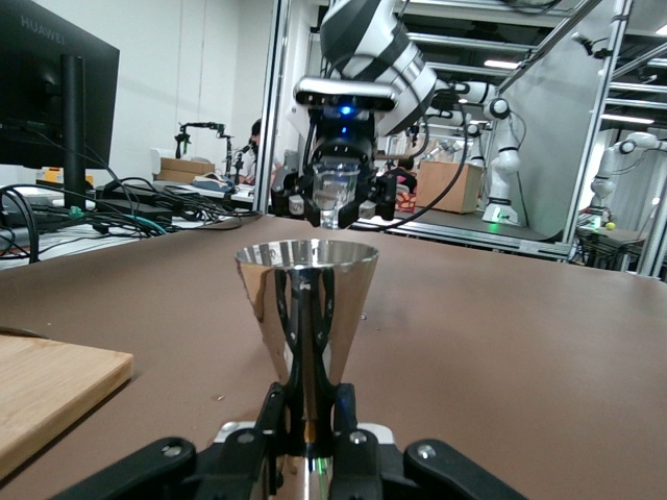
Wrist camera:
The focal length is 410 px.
Prompt: What distance separates pixel [311, 134] from the camera?
1) 134.2 centimeters
2) 42.4 centimeters
3) 75.5 centimeters
Response: 2

Prompt: What distance separates pixel [142, 189] from the camera?
1) 57.8 centimeters
2) 110.4 centimeters
Response: 2

Prompt: What distance separates the jigger at [307, 303] from the camera?
1) 11.6 centimeters
2) 35.8 centimeters
3) 20.4 centimeters
Response: 1

Prompt: What distance separates pixel [584, 394] from the camera?
1) 38.3 centimeters
2) 26.2 centimeters
3) 55.8 centimeters
Response: 1

Prompt: What distance separates pixel [148, 361] from the camera?
1) 14.9 centimeters
2) 33.5 centimeters
3) 22.3 centimeters
Response: 2

Prompt: What distance separates pixel [16, 417] from the camera?
1) 22.4 centimeters
2) 101.6 centimeters
3) 10.5 centimeters
4) 47.7 centimeters
Response: 1

